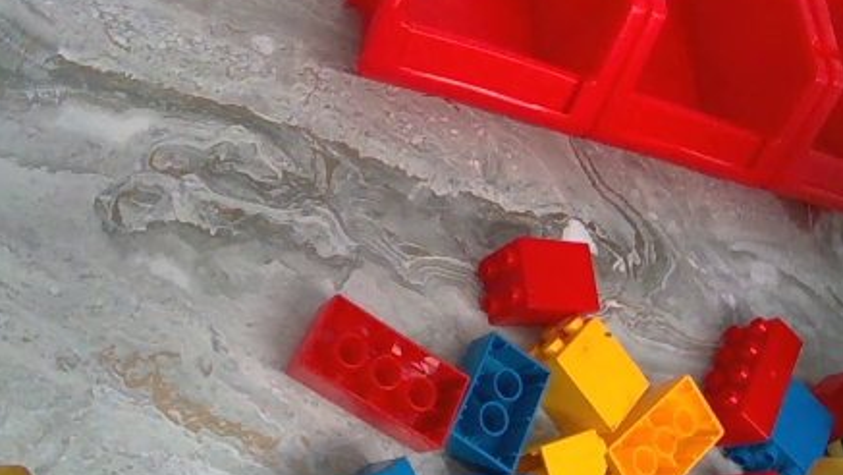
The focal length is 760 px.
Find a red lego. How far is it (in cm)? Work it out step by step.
Location: (353, 360)
Endpoints: (306, 330), (453, 419)
Size in pixels = √((453 − 306)² + (419 − 330)²) = 172 px
Real size ≈ 6.7 cm
Depth = focal length × real size ÷ size in pixels = 760 × 6.7 ÷ 172 = 29.6 cm
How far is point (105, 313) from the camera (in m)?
0.27
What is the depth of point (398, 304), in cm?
32.5
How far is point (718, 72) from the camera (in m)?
0.45
